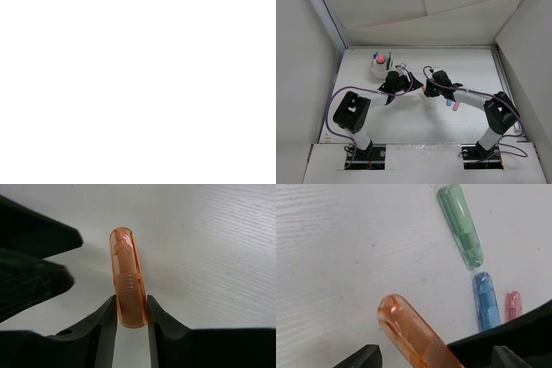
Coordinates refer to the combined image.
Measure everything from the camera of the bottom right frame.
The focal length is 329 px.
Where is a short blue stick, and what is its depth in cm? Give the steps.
Position in the image: (486, 301)
Opposite edges: (475, 302), (496, 299)
Size in the image = √((496 - 475)² + (302 - 299)²) = 21 px
Actual size ≈ 2.2 cm
Distance = focal length × actual size / size in the image = 329 × 2.2 / 21 = 34.5 cm
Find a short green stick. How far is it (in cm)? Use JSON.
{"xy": [461, 225], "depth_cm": 31.6}
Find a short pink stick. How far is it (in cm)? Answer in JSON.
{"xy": [513, 304], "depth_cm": 38.6}
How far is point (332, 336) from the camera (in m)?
0.216
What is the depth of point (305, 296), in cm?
20.4
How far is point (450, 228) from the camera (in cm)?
32.1
